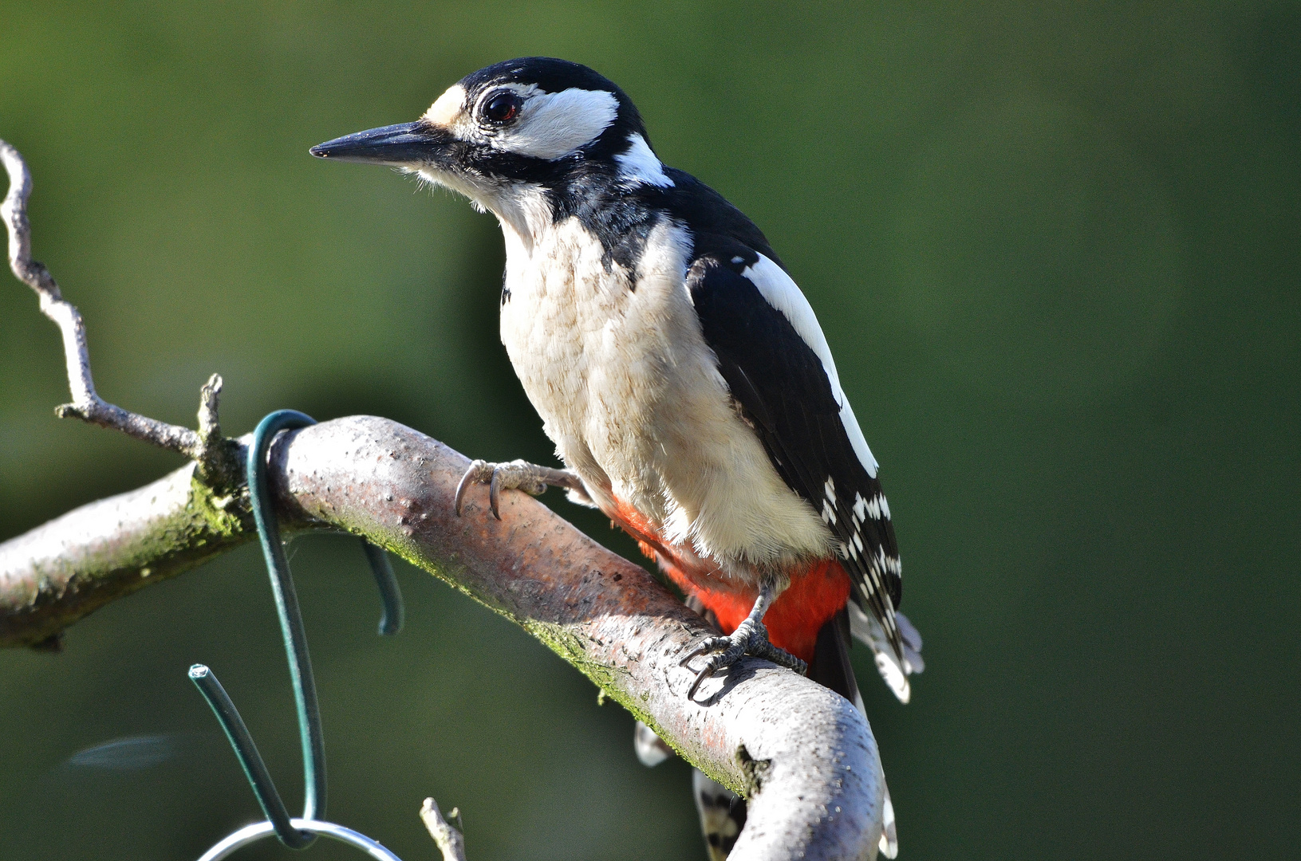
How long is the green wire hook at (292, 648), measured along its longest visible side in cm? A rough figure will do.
7 cm.
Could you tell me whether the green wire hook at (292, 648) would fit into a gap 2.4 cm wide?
No.
